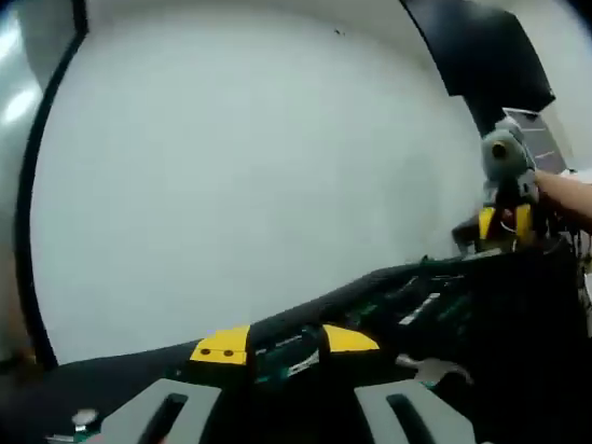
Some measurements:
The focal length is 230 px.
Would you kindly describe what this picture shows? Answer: A gripper with yellow-tipped jaws is over a dark surface scattered with small items, in front of a large white panel, while a hand at the right is by a similar grey and yellow device.
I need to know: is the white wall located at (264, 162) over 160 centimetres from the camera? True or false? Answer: false
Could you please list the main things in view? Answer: gripper jaws, dark work surface, scattered small items, large white panel, hand, second gripper-like device
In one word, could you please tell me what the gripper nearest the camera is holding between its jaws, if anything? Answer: Nothing
